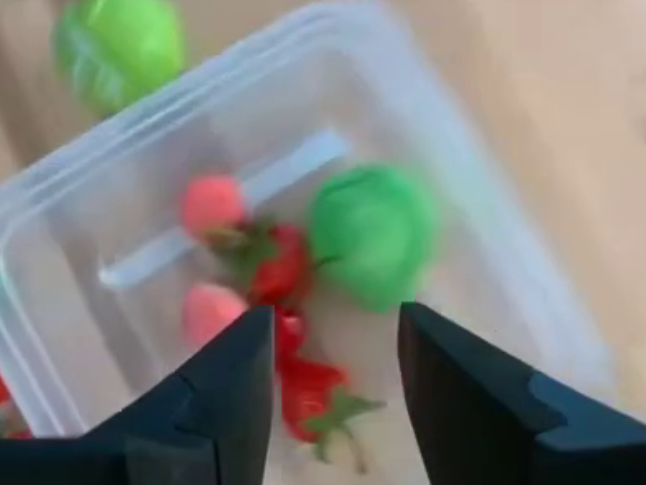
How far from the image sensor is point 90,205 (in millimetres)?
232

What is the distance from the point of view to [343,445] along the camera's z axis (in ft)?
0.780

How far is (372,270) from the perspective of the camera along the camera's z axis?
19.8cm

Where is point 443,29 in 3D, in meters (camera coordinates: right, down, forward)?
(0.055, -0.097, 0.248)

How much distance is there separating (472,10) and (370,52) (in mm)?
53

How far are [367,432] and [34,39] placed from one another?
22.9cm

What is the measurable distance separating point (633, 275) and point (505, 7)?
0.442 ft

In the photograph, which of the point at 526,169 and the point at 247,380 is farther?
the point at 526,169

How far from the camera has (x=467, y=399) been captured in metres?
0.075

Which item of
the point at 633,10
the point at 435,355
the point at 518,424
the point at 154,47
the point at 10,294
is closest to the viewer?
the point at 518,424

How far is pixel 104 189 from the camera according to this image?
0.764 feet

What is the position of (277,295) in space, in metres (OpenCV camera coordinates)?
(-0.019, 0.021, 0.219)

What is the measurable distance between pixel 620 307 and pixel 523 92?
0.106 m

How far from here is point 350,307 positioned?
0.237 meters

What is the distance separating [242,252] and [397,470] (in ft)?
0.383

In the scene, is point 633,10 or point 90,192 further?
point 633,10

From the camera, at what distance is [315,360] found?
23.4cm

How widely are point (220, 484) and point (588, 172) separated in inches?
9.36

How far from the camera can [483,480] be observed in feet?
0.233

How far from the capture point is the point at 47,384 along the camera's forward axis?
191 millimetres

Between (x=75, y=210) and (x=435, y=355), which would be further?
(x=75, y=210)

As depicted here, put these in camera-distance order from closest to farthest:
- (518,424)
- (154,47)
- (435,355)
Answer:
(518,424) → (435,355) → (154,47)

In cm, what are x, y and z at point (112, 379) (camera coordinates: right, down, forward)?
(-9.2, 5.9, 23.1)
